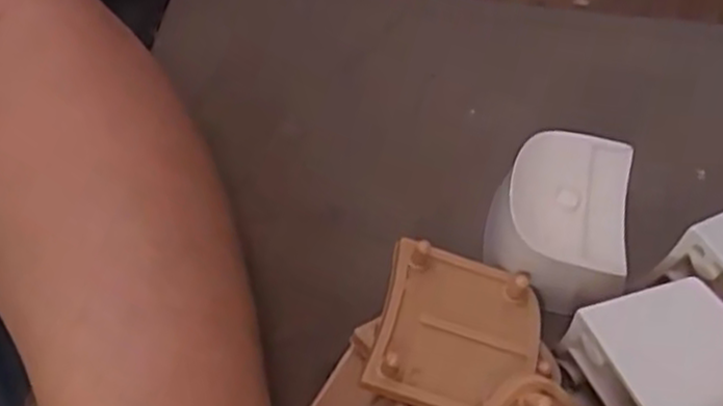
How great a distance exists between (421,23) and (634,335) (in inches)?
6.35

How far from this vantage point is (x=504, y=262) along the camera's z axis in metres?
0.26

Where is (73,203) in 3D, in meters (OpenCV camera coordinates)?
(-0.075, 0.000, 0.211)

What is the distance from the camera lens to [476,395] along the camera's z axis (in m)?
0.23

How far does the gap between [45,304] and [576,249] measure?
0.495 ft

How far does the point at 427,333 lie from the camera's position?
24.6cm

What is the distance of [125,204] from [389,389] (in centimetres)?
9.2

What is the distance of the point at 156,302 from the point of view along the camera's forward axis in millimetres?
196

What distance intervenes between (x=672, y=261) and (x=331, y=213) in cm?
13.2

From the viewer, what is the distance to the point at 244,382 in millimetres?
197

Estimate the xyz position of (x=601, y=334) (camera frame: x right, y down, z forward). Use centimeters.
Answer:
(6.8, 3.7, 22.2)

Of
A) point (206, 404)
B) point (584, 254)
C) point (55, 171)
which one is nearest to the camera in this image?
point (206, 404)

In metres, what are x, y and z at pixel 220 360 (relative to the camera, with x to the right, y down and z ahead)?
(-0.034, 0.039, 0.195)

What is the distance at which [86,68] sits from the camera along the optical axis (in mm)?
244

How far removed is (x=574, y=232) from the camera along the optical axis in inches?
9.78

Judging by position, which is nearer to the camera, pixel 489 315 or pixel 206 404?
pixel 206 404

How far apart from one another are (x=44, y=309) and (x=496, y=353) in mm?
130

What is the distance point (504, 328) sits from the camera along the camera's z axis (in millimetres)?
251

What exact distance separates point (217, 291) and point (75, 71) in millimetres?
87

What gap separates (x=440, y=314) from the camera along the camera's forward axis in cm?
25.0

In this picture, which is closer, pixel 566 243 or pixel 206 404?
pixel 206 404

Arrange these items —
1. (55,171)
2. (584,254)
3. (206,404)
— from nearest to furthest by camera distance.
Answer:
(206,404) < (55,171) < (584,254)

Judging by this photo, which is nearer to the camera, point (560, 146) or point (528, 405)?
point (528, 405)
